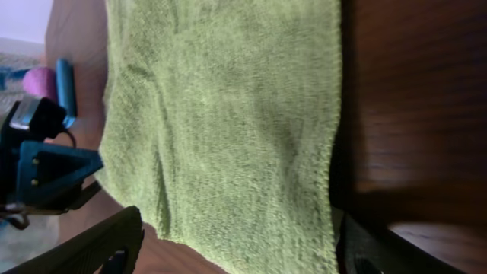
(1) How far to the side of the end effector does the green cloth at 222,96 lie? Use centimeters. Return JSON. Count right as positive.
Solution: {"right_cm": -1.1}
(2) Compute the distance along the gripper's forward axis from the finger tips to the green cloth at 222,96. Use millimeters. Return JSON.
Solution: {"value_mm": 65}
